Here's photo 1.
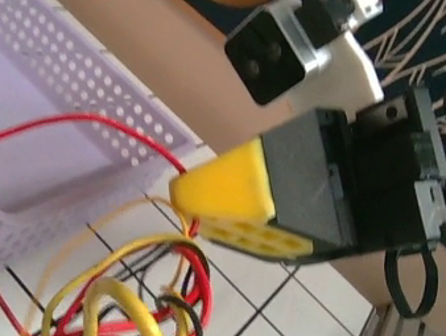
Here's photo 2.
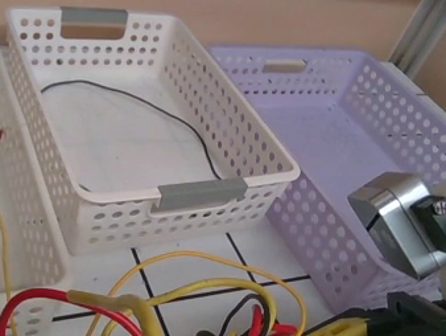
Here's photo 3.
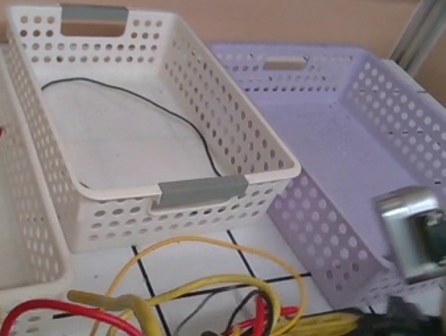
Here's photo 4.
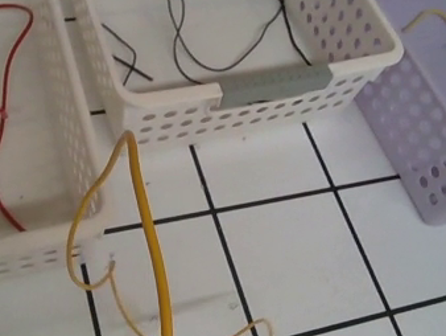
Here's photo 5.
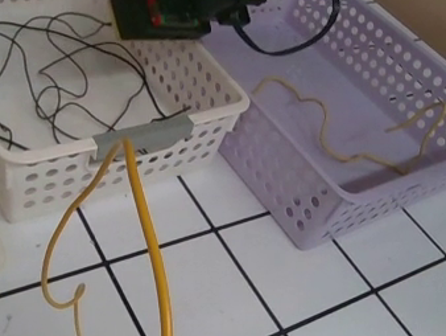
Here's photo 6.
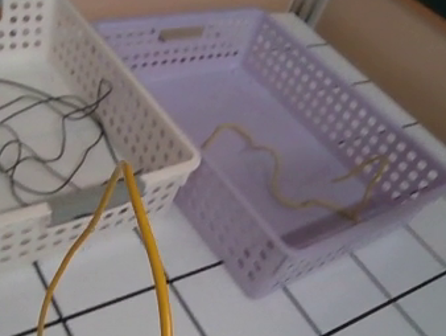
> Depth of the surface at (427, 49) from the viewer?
83.2 cm
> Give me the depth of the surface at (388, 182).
61.1 cm
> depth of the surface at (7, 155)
48.0 cm
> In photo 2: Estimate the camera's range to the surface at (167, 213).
42.4 cm
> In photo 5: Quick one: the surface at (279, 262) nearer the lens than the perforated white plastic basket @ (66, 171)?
No
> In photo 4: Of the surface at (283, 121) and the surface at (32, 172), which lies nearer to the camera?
The surface at (32, 172)
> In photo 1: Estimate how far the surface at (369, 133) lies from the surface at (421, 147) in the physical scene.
2.6 cm
